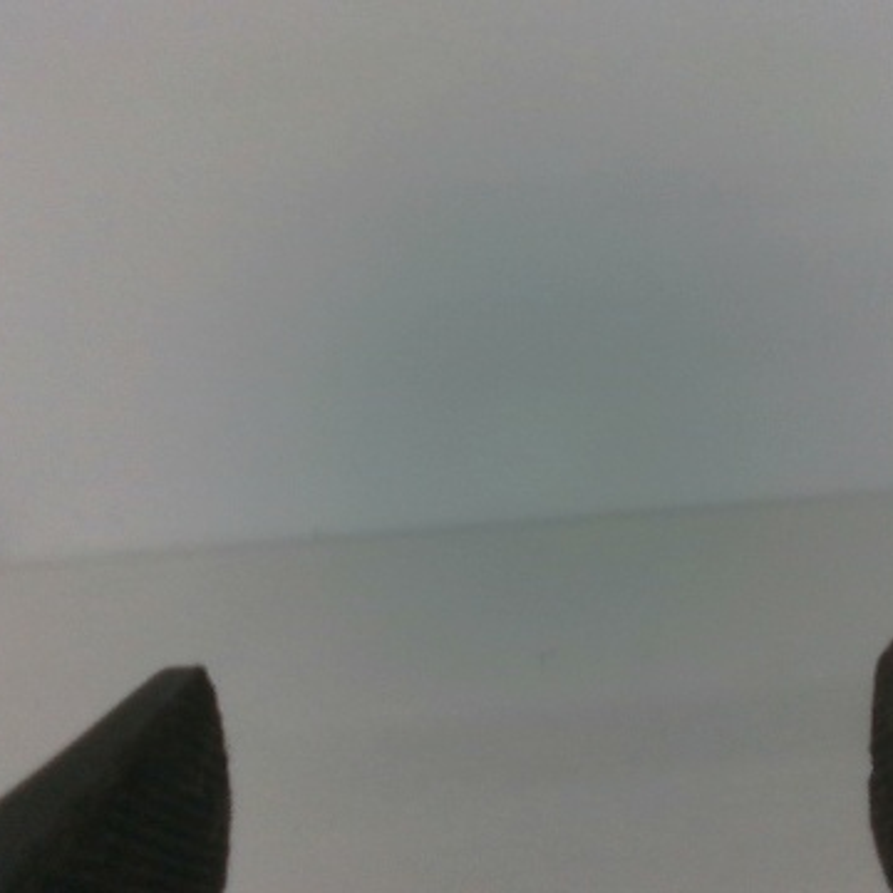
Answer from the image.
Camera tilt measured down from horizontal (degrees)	29
